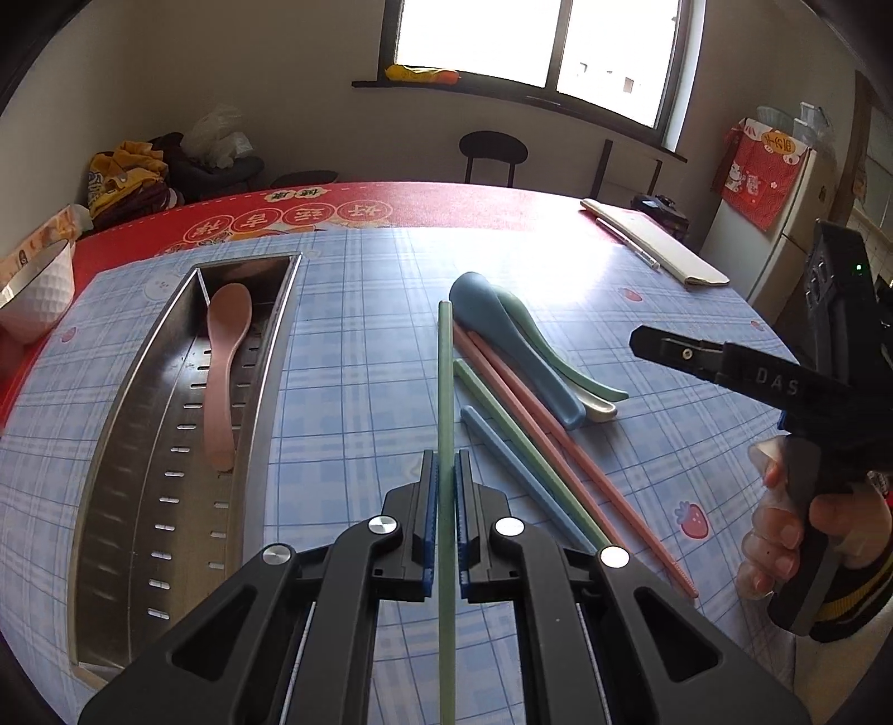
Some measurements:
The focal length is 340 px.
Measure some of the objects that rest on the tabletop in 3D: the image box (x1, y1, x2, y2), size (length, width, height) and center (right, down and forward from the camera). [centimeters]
1. white spoon: [565, 379, 617, 423]; [3.5, 1.6, 1.7]; [8.8, 2.6, 20.0] cm

